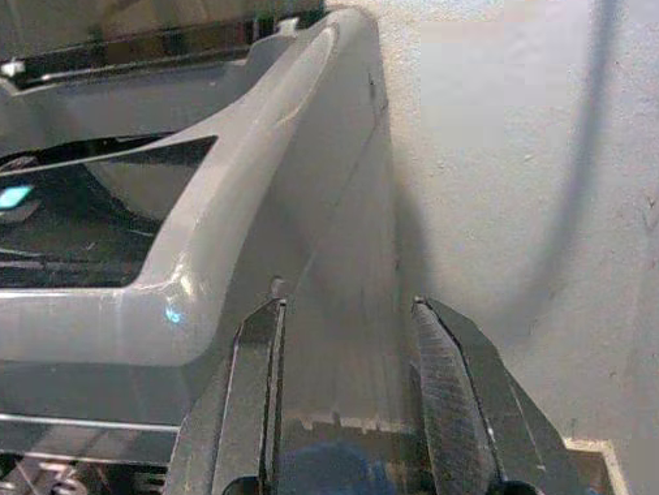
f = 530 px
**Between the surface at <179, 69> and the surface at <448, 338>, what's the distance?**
0.486 metres

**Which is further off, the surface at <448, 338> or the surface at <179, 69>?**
the surface at <179, 69>

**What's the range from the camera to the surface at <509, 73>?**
0.597 metres

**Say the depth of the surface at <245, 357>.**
0.086 metres

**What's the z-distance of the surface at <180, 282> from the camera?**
0.180 metres

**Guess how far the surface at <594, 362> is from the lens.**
0.710 metres

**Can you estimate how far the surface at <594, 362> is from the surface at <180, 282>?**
0.676 metres

